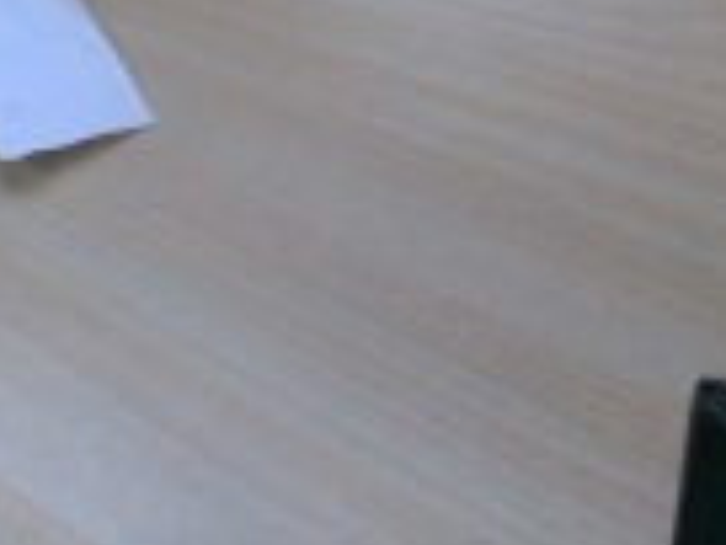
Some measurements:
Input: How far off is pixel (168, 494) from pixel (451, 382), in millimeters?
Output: 40 mm.
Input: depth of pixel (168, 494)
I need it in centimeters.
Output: 14.7 cm.
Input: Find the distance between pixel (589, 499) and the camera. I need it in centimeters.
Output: 14.4 cm.
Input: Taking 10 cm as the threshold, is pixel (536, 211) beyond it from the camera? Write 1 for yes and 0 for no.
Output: 1
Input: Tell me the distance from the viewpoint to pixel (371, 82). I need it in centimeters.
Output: 19.3 cm.
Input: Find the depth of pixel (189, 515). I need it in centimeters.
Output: 14.5 cm.
